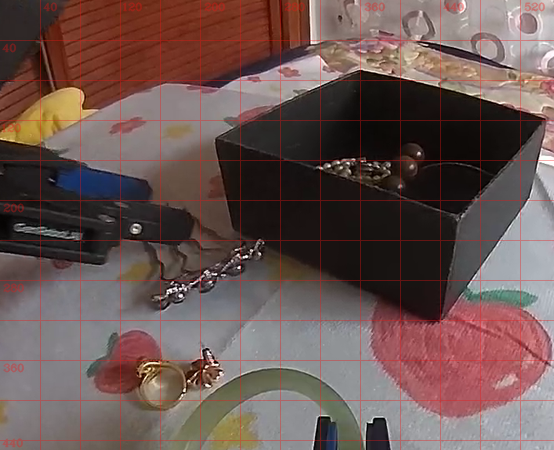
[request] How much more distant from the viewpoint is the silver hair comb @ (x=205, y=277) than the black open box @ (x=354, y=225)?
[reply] 3.3 centimetres
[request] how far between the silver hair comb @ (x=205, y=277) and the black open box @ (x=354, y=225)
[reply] 7.7 centimetres
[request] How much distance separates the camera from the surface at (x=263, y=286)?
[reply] 22.6 centimetres
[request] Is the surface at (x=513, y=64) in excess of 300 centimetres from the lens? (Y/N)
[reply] N
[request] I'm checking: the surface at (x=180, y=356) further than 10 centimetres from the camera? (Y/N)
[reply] Y
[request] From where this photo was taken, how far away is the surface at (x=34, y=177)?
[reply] 23.5 centimetres
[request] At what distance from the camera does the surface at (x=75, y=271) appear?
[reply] 25.5 centimetres
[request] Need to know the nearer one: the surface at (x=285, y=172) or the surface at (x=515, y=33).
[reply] the surface at (x=285, y=172)
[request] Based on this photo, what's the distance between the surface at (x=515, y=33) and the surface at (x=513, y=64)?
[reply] 14.4 centimetres
